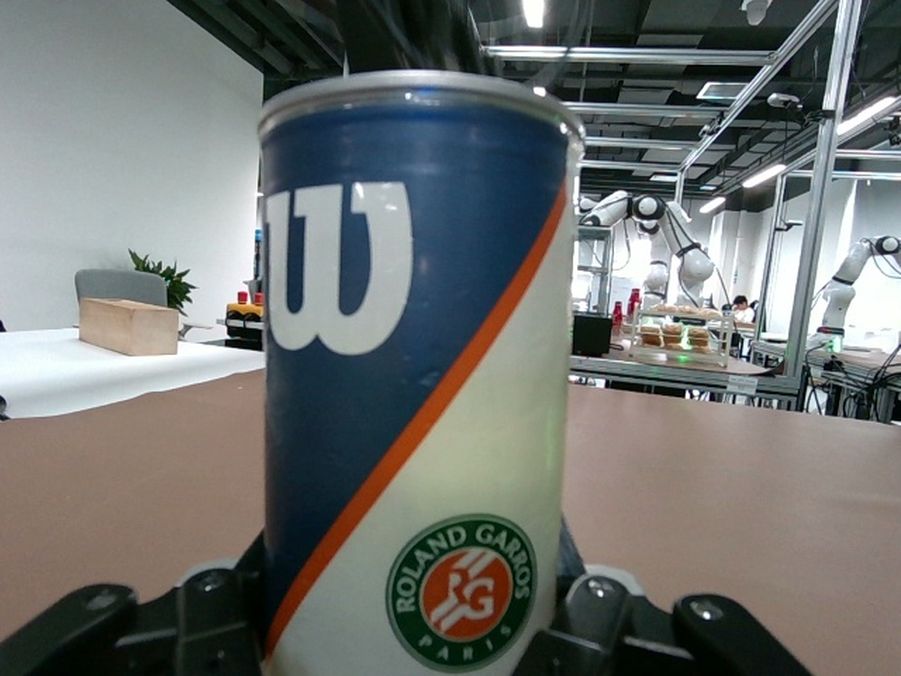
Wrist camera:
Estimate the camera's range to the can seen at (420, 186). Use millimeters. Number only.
90
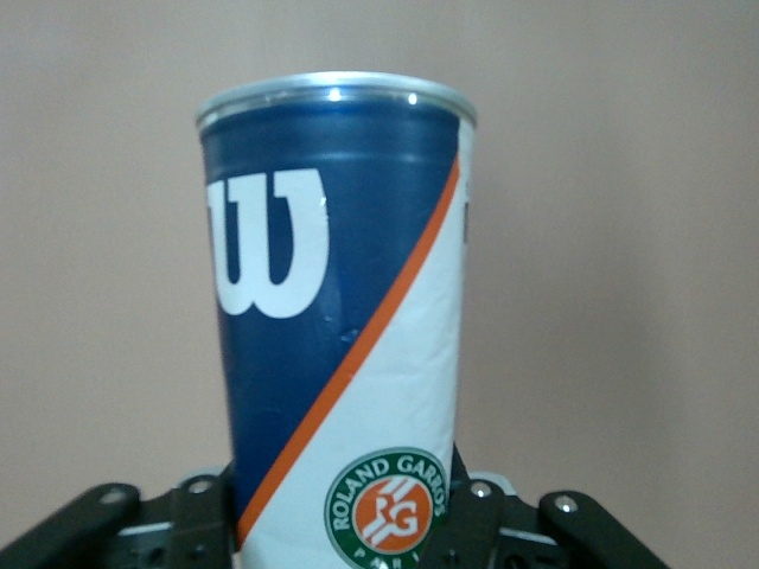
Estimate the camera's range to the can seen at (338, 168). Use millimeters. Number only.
89
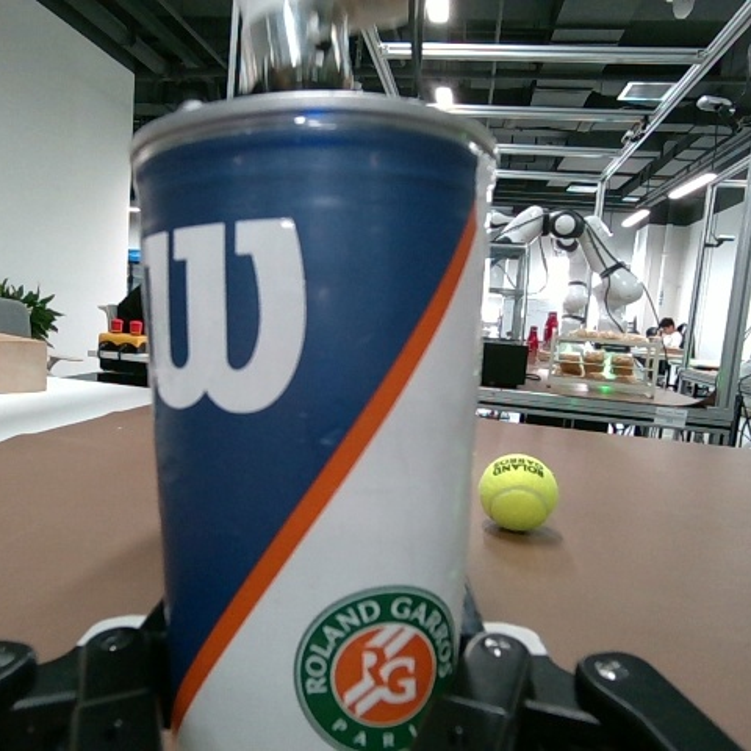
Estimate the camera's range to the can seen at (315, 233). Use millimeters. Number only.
90
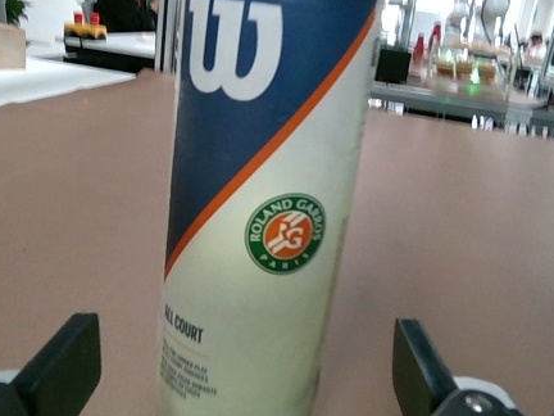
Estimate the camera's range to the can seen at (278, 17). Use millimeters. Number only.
146
